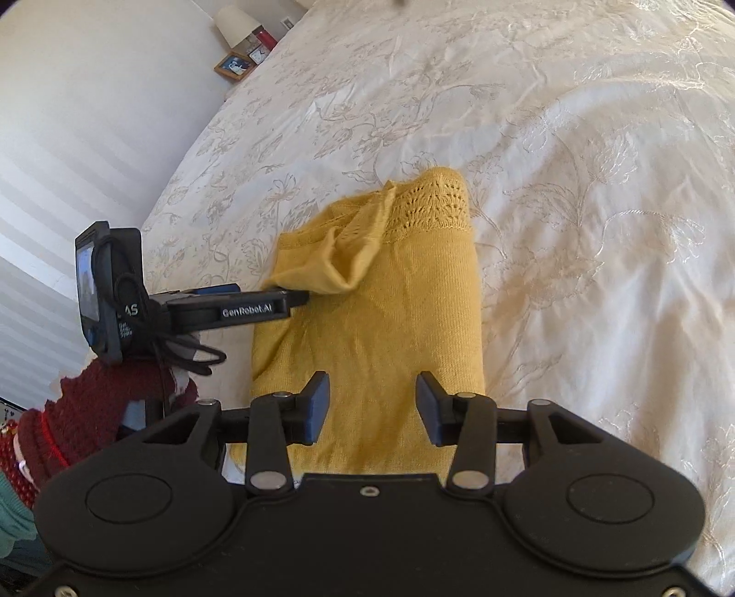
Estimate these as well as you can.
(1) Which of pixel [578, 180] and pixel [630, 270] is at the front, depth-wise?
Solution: pixel [630, 270]
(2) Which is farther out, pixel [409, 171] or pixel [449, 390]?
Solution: pixel [409, 171]
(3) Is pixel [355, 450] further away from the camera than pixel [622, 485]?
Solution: Yes.
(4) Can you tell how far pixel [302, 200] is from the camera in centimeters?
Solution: 39.7
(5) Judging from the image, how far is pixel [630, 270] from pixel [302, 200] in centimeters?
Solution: 34.9
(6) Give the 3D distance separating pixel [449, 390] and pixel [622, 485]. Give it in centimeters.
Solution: 14.1
